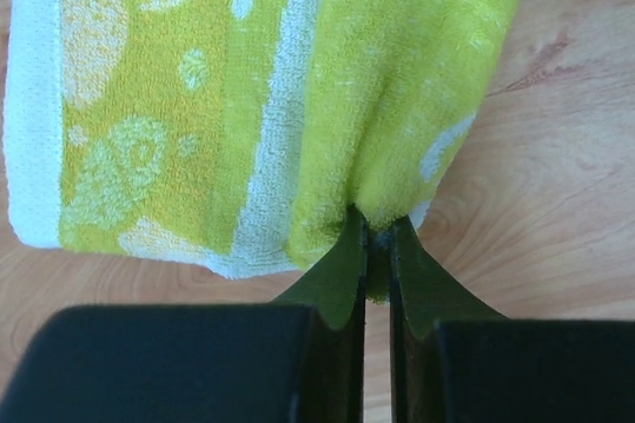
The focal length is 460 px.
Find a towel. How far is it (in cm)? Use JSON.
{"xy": [250, 57], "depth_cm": 13.7}
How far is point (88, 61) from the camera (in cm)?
14.3
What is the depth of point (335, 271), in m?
0.094
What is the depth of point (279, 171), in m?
0.140
